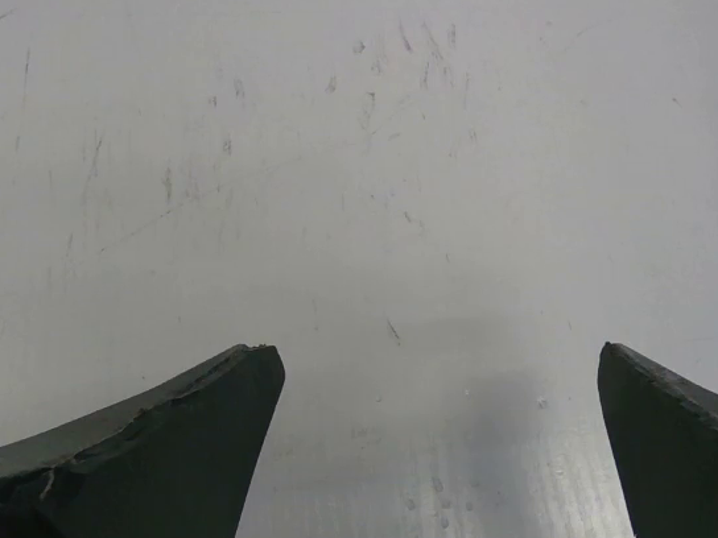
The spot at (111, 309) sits 21.6 cm from the camera.
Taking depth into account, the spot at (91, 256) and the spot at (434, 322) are 12.8 cm apart.
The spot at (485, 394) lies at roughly 19.7 cm from the camera.
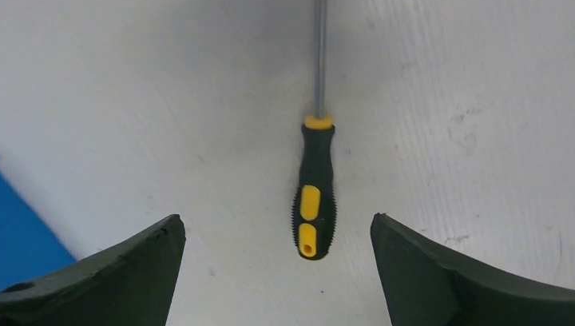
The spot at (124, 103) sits 23.3 cm from the camera.
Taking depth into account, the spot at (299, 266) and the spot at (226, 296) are 8.1 cm apart.
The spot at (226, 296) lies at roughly 30.8 cm from the camera.
